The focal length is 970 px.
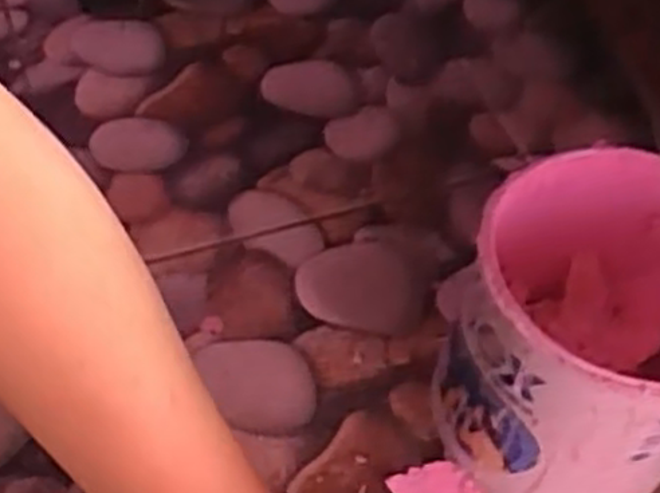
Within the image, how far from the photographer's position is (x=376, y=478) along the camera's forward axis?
685 mm

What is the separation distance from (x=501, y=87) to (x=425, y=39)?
0.09m

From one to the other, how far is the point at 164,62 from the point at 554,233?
1.442ft

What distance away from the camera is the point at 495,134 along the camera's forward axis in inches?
34.79

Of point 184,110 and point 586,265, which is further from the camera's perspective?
point 184,110

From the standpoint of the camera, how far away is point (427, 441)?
70.8cm

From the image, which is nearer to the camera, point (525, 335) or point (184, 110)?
point (525, 335)

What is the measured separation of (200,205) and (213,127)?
0.293ft

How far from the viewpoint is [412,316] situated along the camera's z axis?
0.78 meters

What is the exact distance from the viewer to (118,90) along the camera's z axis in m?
0.93

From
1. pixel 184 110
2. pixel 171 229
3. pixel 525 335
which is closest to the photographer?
pixel 525 335

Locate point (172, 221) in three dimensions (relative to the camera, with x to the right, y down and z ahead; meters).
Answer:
(-0.133, -0.021, 0.812)

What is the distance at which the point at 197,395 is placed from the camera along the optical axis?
1.101 ft

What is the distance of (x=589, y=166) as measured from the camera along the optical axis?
646 mm

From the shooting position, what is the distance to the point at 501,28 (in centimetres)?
100.0

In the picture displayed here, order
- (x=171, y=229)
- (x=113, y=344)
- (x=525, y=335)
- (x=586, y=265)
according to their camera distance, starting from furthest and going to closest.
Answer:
(x=171, y=229) → (x=586, y=265) → (x=525, y=335) → (x=113, y=344)

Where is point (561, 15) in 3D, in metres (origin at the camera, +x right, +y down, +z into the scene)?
(0.226, -0.228, 1.014)

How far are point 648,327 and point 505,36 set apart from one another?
39.2 cm

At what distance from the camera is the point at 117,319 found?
1.032ft

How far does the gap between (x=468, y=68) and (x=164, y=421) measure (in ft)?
2.34

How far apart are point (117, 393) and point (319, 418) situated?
40.4cm

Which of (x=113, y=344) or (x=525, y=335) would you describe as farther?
(x=525, y=335)

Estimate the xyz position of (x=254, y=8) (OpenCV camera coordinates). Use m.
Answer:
(-0.079, -0.240, 0.997)
